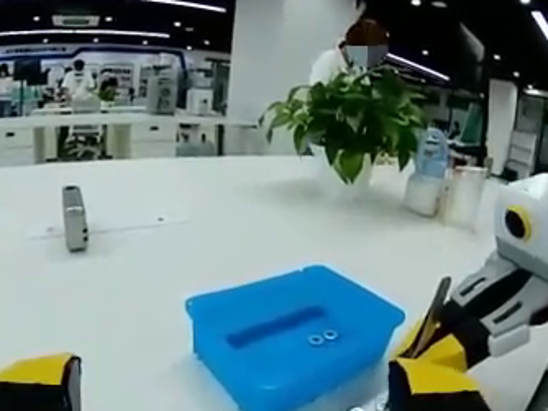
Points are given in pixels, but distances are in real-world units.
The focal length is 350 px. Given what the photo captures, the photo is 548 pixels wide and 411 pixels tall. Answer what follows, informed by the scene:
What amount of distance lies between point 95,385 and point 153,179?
2.203ft

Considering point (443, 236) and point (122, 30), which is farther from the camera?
point (122, 30)

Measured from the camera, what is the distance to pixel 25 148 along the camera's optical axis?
6.396 ft

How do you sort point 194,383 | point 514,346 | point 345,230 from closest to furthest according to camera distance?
point 514,346
point 194,383
point 345,230

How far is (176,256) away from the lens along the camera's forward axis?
0.464m

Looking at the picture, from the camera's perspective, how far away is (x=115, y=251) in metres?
0.449

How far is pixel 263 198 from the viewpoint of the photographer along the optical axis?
77.0 centimetres

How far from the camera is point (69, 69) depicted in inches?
174.50

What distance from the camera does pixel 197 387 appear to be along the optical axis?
24.8cm

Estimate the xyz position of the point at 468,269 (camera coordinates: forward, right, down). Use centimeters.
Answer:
(51.1, 32.8, 10.9)

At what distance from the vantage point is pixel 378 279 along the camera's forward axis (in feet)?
1.520

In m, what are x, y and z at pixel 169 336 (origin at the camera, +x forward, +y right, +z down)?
(0.304, -0.097, 0.127)

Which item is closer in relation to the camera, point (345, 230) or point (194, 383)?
point (194, 383)

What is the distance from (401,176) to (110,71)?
16.499 ft

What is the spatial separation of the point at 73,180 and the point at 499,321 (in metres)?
0.864

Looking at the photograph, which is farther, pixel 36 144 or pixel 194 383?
pixel 36 144

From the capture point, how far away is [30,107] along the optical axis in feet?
12.727

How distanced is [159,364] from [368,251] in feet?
1.265

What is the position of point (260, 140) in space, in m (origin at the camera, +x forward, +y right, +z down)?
(3.101, -0.122, -0.594)

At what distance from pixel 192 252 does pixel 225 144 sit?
3.298 metres

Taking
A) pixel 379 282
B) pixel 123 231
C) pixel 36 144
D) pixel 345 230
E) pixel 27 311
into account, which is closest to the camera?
pixel 27 311

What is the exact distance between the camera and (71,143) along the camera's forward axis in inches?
161.27

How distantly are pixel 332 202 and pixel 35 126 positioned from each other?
221.5cm
